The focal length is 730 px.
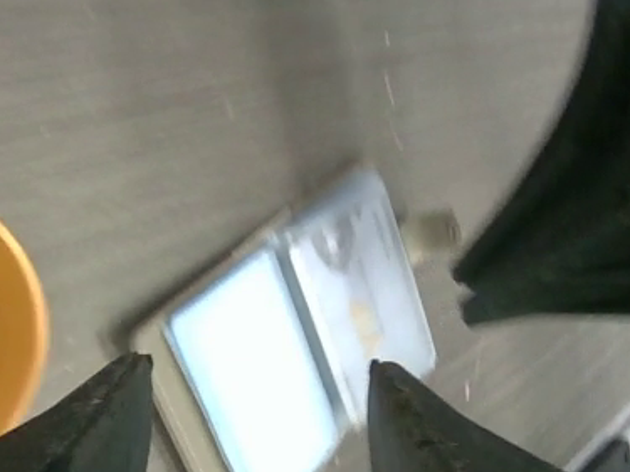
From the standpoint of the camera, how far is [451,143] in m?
0.403

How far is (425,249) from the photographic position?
368mm

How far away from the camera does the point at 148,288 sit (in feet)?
0.845

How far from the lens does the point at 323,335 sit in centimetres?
30.4

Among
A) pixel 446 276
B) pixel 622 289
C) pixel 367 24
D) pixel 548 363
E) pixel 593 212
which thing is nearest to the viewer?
pixel 593 212

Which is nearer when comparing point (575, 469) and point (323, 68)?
point (323, 68)

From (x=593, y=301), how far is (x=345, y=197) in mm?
109

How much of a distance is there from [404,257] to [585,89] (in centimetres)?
12.0

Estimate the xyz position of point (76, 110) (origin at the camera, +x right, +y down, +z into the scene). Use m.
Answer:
(-0.080, -0.042, 0.241)

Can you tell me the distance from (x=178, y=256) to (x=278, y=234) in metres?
0.046

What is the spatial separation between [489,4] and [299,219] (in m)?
0.213

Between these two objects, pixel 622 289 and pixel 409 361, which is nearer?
pixel 622 289

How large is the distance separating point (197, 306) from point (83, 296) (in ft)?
0.134

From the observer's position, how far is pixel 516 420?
44.6cm

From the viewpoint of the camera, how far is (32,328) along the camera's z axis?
181 millimetres

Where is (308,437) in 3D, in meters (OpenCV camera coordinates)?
(-0.003, 0.084, 0.297)

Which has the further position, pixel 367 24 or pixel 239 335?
pixel 367 24

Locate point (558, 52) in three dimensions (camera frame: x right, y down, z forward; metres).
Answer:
(0.160, -0.121, 0.500)

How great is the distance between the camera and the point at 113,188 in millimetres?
249

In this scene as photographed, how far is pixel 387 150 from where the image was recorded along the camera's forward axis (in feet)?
1.188

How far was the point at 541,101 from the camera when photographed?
480 mm

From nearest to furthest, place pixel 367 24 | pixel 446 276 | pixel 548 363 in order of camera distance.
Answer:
pixel 367 24 → pixel 446 276 → pixel 548 363

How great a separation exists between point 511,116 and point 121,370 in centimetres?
36.7
